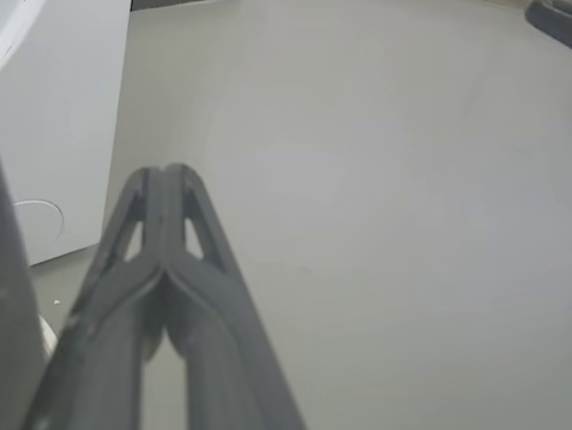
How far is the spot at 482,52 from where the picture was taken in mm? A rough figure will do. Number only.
1403

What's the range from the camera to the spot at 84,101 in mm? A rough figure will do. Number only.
540

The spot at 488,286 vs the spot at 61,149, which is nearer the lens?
spot at 61,149

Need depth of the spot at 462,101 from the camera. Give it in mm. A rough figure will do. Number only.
1222

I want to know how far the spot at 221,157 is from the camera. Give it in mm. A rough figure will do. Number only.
916

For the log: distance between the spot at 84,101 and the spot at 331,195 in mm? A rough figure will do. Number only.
472

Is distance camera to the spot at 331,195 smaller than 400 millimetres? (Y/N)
N

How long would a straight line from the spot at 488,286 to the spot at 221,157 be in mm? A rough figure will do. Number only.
417

